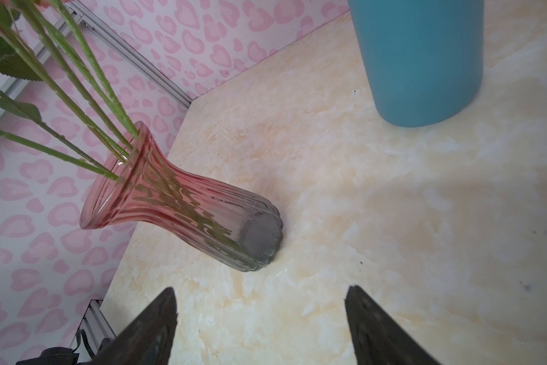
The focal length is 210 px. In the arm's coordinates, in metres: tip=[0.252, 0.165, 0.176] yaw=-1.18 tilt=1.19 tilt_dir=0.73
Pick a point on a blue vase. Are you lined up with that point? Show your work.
Blue vase: at (419, 33)
Going straight down, the gripper lands at: (367, 316)
Offset right in the image: about 0.120 m
Offset up in the image: about 0.168 m
Image right, in the arm's axes = (cos(yaw), sin(yaw)) = (cos(-1.18), sin(-1.18)) = (0.381, -0.925)
Image up, in the arm's axes = (-sin(yaw), cos(yaw)) = (0.925, 0.381)
Move = offset right * image right + offset up * image up = 0.120 * (0.381, -0.925) + 0.168 * (0.925, 0.381) = (0.201, -0.047) m
Target = tip + move = (0.252, 0.165) + (0.201, -0.047) = (0.453, 0.118) m
Length of the move = sqrt(0.201^2 + (-0.047)^2) = 0.206 m
Lined up (within 0.02 m)? 0.206 >= 0.02, so no
